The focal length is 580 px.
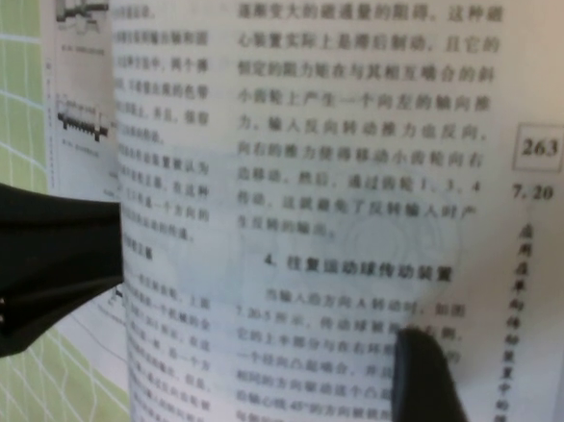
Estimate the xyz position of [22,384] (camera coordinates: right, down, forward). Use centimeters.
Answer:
(-21.6, 14.4, 49.0)

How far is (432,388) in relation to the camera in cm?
9.0

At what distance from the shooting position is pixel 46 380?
1.432ft

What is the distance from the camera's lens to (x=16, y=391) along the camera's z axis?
511mm

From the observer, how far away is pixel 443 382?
9.3 cm

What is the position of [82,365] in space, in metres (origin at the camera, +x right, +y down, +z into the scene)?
(-0.126, 0.098, 0.371)

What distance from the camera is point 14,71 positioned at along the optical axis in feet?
1.140

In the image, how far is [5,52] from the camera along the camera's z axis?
357 millimetres

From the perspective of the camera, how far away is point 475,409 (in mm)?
123

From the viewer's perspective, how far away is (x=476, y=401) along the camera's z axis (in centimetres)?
12.3

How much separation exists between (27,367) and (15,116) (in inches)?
8.56

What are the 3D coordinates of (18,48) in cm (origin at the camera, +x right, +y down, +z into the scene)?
(-14.9, -9.2, 33.6)

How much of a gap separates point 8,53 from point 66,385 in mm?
219

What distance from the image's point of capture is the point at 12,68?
35.2 cm
